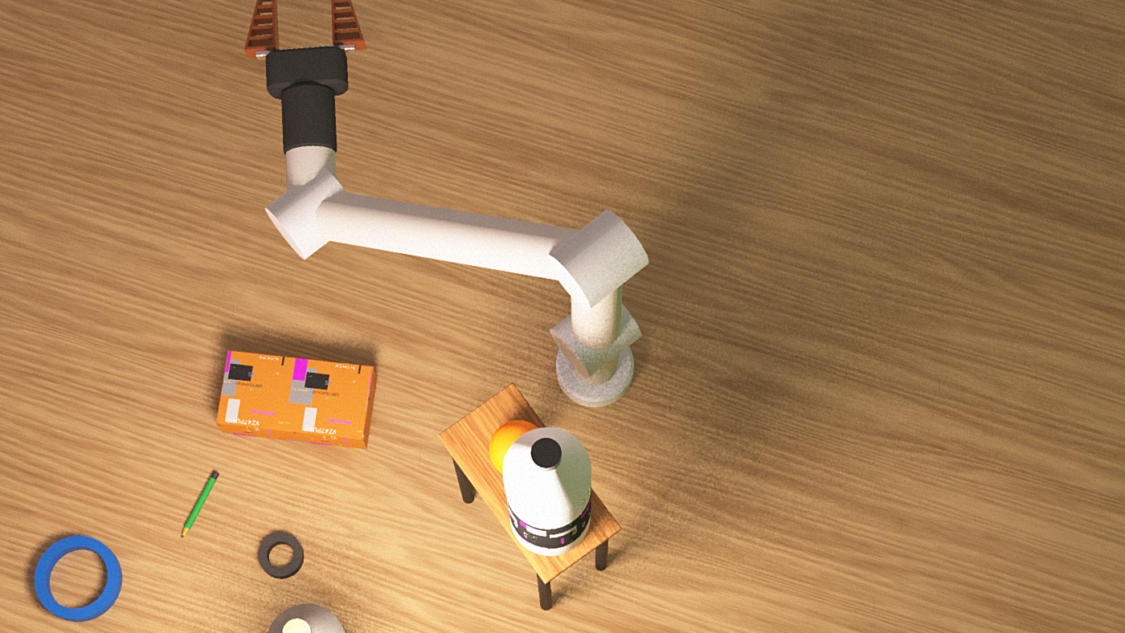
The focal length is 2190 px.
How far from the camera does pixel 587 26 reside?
2.87 metres

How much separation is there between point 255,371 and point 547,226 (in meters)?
0.54

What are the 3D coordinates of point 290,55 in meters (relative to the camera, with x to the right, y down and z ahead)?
(-0.310, -0.297, 2.491)

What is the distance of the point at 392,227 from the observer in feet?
7.85

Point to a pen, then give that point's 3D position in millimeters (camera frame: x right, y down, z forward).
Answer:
(200, 502), at (-445, 229, 2687)

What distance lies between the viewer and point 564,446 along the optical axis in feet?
7.00

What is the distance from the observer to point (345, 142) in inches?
111.34

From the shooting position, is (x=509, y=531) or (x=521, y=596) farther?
(x=521, y=596)

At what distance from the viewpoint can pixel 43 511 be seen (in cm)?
269.4

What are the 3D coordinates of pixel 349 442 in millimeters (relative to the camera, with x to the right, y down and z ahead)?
(-261, 154, 2684)

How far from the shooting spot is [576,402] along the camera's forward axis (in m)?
2.72

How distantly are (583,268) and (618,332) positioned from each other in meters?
0.28

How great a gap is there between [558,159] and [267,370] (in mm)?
468

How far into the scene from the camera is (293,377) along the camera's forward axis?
268.3cm

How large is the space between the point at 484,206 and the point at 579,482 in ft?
2.40

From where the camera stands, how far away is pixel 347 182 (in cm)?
281.2

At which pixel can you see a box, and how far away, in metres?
[296,399], 2.675 metres

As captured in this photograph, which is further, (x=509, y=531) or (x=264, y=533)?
(x=264, y=533)

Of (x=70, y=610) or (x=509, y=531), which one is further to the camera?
(x=70, y=610)
